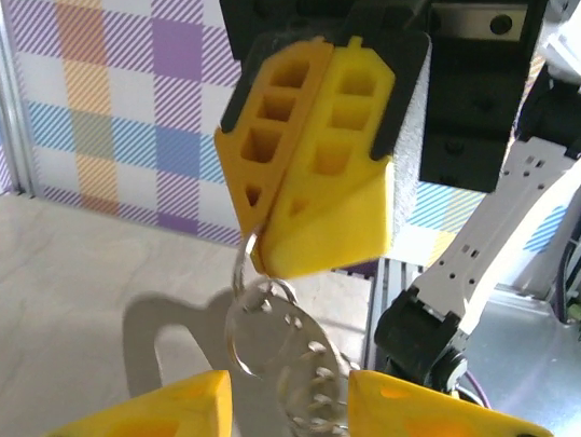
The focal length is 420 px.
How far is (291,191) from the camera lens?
0.105 m

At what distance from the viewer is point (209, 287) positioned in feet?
2.089

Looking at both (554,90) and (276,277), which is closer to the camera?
(276,277)

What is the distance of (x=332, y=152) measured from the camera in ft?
0.355

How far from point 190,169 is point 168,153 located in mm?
49

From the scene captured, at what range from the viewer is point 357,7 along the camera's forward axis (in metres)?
0.123

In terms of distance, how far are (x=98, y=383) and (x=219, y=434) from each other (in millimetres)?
458

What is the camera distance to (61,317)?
54.4 centimetres

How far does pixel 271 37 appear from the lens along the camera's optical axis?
128 millimetres

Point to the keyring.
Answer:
(293, 376)

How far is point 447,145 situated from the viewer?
0.494 feet

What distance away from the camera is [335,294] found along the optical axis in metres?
0.663

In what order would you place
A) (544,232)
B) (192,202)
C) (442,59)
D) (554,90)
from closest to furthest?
(442,59)
(554,90)
(544,232)
(192,202)

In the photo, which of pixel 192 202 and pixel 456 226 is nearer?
pixel 456 226

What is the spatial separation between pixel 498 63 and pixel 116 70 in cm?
73.9

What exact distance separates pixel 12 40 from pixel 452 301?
838 mm

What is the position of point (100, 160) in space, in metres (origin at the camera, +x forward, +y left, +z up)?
(0.826, 0.372, 0.114)

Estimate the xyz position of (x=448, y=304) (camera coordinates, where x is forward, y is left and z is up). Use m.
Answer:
(0.403, -0.152, -0.083)
